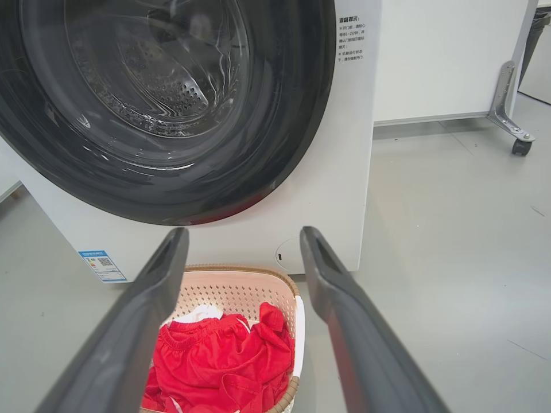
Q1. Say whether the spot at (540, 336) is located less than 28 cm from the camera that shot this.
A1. Nope.

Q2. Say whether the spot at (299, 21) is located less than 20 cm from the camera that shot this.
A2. Nope.

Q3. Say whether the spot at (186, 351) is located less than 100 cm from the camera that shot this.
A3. Yep.

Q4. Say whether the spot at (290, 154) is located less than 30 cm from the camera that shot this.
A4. Nope.

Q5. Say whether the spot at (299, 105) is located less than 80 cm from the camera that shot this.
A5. Yep.

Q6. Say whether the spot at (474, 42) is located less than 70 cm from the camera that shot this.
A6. Nope.

